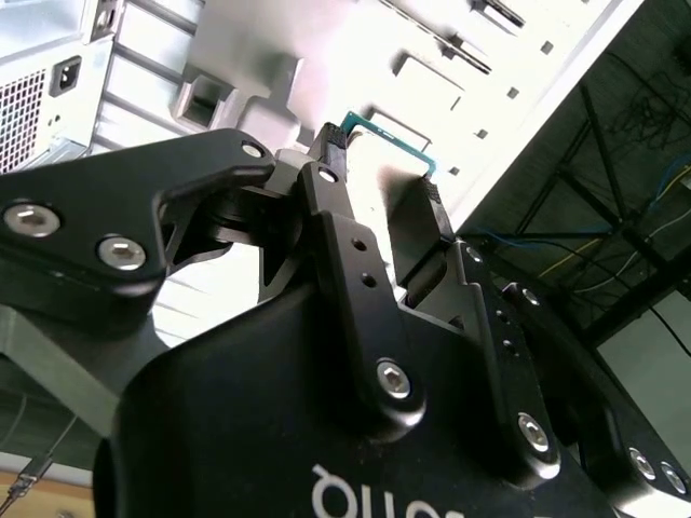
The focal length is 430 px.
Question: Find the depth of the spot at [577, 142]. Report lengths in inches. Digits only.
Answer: 48.9

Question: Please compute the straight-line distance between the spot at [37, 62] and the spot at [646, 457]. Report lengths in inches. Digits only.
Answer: 11.7

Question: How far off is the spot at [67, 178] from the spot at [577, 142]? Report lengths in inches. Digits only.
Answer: 55.7

